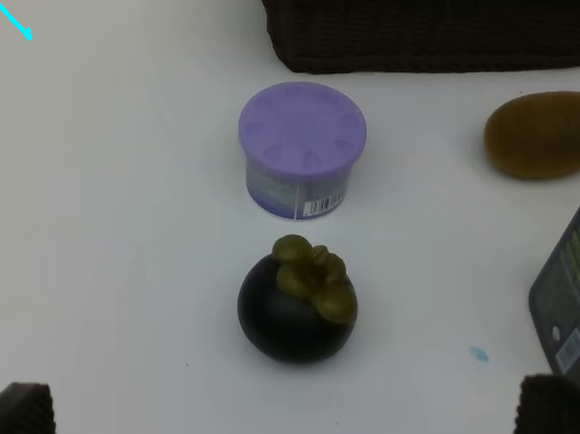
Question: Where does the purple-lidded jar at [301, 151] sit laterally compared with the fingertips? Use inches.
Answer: right 1.1 in

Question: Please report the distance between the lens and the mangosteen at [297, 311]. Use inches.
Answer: 13.0 in

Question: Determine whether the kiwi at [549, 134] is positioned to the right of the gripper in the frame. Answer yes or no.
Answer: yes

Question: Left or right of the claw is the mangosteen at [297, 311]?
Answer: right

